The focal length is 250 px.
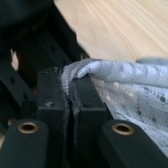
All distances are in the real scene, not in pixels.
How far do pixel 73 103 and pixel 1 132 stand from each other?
57 mm

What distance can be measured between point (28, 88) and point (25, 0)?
0.04 meters

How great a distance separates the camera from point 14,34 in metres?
0.12

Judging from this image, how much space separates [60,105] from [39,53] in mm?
68

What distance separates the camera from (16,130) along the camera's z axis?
0.221 feet

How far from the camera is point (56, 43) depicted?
0.14 metres

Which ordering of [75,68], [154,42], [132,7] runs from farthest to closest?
[132,7]
[154,42]
[75,68]

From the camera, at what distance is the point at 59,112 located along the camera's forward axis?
0.08m

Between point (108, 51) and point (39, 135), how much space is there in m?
0.21

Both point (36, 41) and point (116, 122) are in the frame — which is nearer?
point (116, 122)

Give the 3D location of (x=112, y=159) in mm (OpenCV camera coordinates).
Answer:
(7, 18, 64)

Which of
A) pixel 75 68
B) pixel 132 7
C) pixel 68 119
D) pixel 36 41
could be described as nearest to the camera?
pixel 68 119

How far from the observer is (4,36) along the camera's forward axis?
11.5cm

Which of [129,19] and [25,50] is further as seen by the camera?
[129,19]

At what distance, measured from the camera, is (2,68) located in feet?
0.39

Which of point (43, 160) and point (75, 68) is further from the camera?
point (75, 68)

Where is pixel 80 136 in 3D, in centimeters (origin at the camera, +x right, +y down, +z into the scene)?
(-0.1, 1.5, 7.7)

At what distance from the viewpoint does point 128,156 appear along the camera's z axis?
0.06 meters

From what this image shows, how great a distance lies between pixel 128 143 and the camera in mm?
67

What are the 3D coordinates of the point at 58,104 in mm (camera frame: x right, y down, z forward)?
(-8, 6, 78)

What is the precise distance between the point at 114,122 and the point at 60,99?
1.8 centimetres

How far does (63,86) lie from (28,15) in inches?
1.37

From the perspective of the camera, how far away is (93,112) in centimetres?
7.6
